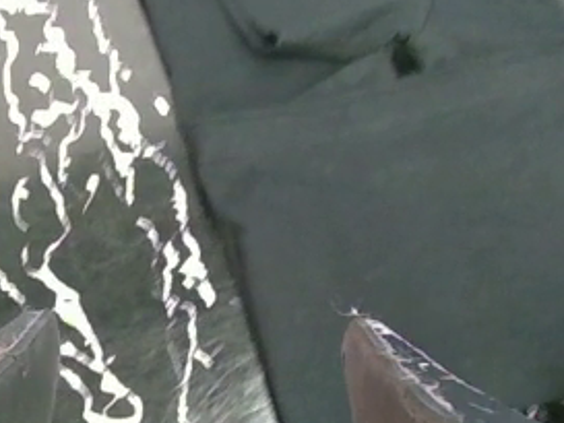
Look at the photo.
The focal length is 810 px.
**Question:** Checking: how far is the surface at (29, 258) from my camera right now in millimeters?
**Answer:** Estimated at 407mm.

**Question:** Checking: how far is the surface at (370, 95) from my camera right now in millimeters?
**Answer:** Estimated at 448mm.

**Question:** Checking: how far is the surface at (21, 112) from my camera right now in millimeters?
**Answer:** Estimated at 435mm.

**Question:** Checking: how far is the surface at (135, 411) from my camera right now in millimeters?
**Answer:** Estimated at 387mm.

